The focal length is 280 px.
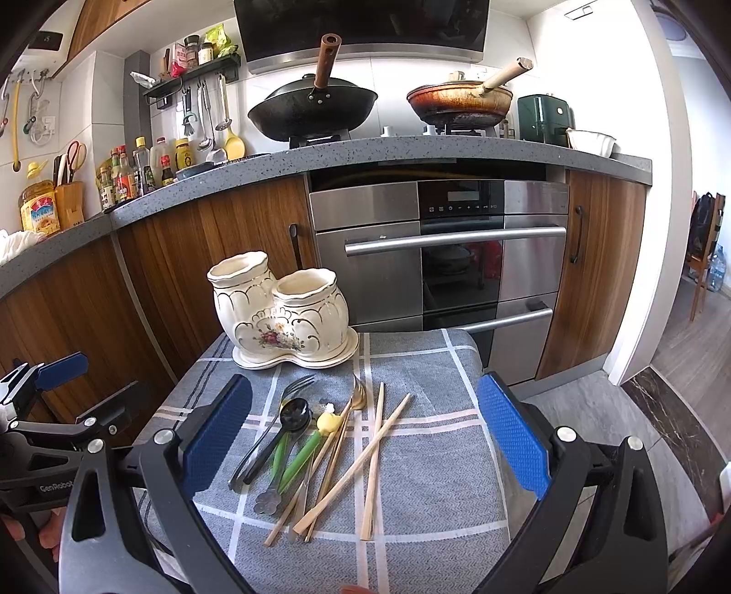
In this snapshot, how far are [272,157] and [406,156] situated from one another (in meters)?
0.230

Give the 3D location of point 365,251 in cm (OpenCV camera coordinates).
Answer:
(0.6, -8.5, 48.9)

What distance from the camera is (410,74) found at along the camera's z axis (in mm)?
810

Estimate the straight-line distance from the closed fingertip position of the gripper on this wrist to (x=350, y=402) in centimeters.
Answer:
19.9

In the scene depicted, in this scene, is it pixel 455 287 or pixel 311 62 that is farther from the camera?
pixel 311 62

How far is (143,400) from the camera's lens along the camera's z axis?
119 millimetres

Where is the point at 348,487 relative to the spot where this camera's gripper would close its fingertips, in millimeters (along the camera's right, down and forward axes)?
(-13, 135, 86)

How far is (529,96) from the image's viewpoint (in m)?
0.739

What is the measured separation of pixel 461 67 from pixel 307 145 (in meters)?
0.766

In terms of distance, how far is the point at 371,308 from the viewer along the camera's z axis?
596mm

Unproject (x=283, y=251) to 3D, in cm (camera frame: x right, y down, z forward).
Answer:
(-15.2, -9.2, 52.2)

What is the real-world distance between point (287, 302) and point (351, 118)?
561 millimetres

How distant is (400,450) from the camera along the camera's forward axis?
24.6 centimetres

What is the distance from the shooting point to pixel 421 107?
65.0 cm

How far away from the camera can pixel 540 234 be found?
1.629 feet

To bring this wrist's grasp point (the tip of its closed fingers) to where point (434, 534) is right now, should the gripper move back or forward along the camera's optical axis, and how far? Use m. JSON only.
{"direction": "forward", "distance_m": 0.033}

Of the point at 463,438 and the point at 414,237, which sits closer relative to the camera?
the point at 463,438

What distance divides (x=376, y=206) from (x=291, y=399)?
36.1 cm

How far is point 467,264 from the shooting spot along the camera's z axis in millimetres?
570

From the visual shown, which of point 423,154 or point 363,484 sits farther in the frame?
point 423,154

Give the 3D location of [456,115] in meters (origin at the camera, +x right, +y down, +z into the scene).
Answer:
(0.254, -0.495, 0.606)

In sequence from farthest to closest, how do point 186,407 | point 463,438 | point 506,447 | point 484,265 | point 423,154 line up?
1. point 484,265
2. point 423,154
3. point 186,407
4. point 463,438
5. point 506,447

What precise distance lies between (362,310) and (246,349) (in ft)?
0.970

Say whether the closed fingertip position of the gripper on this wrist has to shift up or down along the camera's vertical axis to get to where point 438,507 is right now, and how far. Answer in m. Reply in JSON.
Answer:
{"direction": "down", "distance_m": 0.140}

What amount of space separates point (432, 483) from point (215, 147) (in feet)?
3.815

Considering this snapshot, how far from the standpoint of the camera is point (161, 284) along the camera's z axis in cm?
52.1

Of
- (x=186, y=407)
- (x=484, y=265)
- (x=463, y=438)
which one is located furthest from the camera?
(x=484, y=265)
